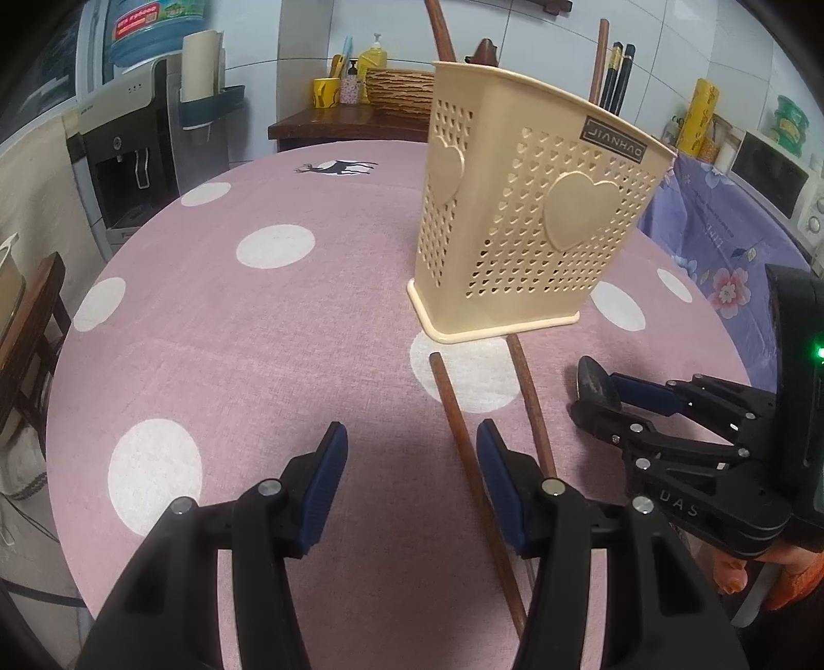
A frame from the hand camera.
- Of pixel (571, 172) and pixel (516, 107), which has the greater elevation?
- pixel (516, 107)
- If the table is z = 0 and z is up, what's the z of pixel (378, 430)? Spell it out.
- zero centimetres
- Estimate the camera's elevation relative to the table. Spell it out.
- fifteen centimetres
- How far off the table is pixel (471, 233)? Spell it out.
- eight centimetres
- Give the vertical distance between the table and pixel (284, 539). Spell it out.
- seven centimetres
